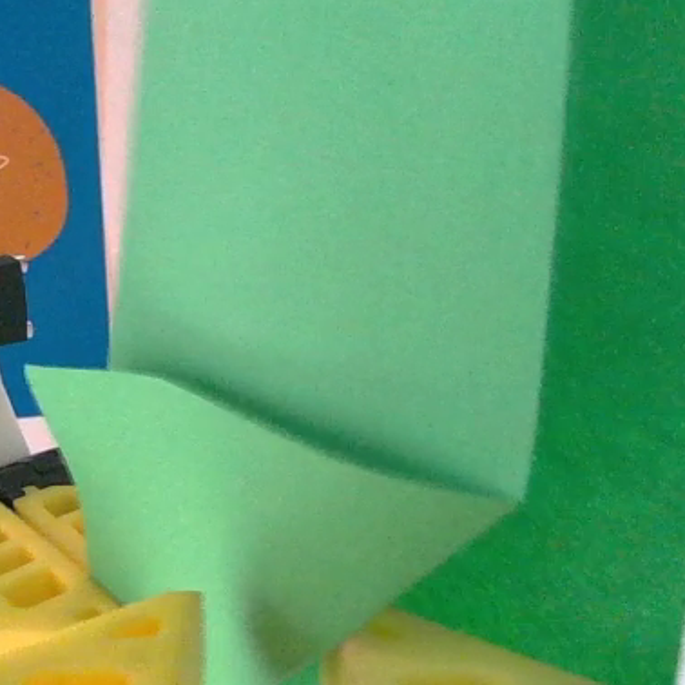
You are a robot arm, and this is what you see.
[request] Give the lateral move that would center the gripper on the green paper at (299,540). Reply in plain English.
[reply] 4 mm right, more or less.
